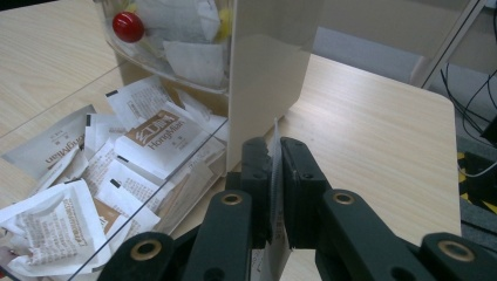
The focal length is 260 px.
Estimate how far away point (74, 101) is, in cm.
31.0
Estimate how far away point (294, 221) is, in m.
0.08
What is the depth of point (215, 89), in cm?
16.6
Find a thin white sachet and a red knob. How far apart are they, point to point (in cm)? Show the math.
Thin white sachet: pixel (52, 221), depth ≈ 15.3 cm
Red knob: pixel (128, 27), depth ≈ 14.7 cm
Offset across the image ≈ 12.5 cm
Depth offset = 15.3 - 14.7 = 0.6 cm
Total distance = √(offset across the image² + depth offset²) = √(12.5² + 0.6²) = 12.5 cm
